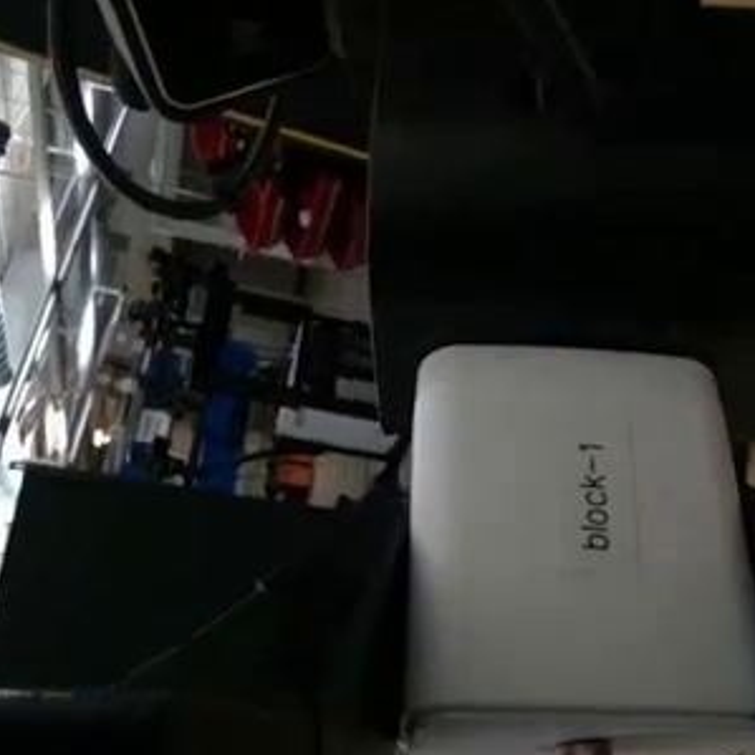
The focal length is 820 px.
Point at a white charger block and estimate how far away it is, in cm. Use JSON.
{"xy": [584, 619], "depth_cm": 8.2}
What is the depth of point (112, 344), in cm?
497.1
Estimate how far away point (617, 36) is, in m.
0.101
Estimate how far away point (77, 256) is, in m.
4.886
